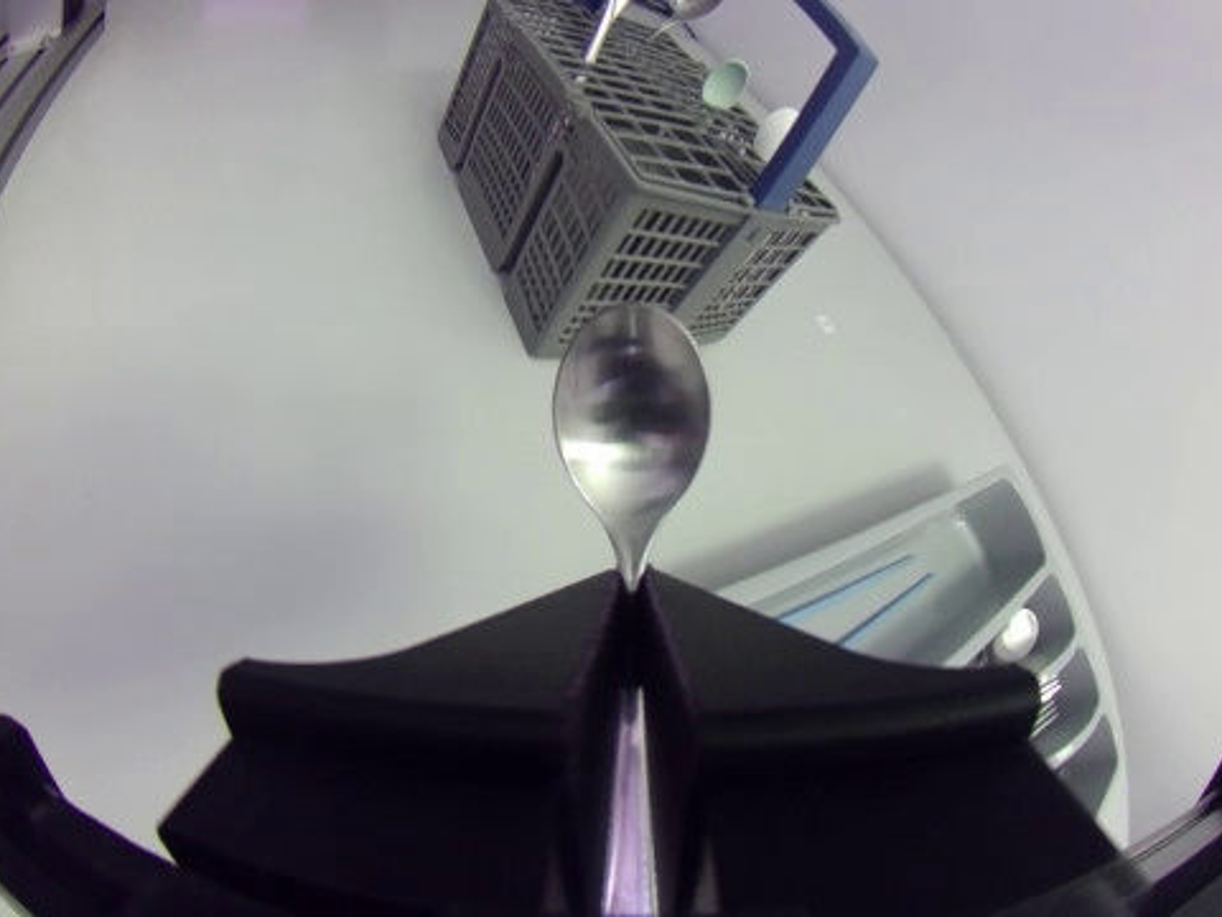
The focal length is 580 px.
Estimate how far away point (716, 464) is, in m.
0.32
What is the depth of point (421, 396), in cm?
25.2
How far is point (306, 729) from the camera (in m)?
0.04
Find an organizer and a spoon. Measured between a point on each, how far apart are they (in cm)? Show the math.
Organizer: pixel (630, 207), depth ≈ 21.5 cm
Spoon: pixel (630, 383), depth ≈ 9.5 cm
Difference across the image ≈ 7.9 cm
Depth difference = 21.5 − 9.5 = 12.0 cm
Distance = √(difference across the image² + depth difference²) = √(7.9² + 12.0²) = 14.4 cm
